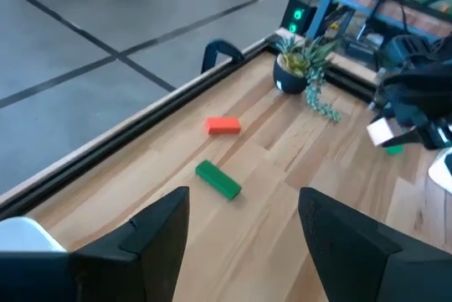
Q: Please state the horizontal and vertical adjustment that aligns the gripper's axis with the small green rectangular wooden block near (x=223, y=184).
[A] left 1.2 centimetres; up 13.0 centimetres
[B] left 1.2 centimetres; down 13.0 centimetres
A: B
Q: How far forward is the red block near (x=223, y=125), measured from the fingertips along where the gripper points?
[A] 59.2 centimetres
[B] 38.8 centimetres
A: B
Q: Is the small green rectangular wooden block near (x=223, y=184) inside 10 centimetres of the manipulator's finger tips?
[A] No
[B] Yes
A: A
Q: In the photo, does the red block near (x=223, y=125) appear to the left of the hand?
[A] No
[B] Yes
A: B
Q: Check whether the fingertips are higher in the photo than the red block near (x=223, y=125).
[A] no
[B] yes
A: A
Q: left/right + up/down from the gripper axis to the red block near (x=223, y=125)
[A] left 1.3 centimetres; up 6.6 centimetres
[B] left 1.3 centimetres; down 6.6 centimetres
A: B
